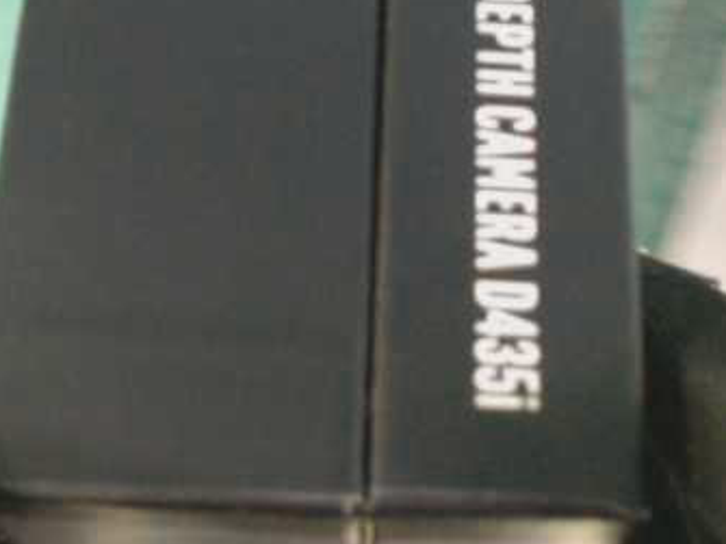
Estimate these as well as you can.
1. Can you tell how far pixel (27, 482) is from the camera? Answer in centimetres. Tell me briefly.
Its depth is about 10.1 centimeters.
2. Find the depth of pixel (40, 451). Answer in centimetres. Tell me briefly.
Its depth is about 10.1 centimeters.
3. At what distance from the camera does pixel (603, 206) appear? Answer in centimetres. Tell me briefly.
Estimated at 11.0 centimeters.
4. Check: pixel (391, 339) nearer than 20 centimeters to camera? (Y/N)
Y
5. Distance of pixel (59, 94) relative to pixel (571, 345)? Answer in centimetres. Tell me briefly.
I'd say 4.5 centimeters.
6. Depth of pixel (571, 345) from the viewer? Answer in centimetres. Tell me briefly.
10.6 centimeters from the camera.
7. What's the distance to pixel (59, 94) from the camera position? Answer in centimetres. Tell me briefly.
Depth: 11.2 centimeters.
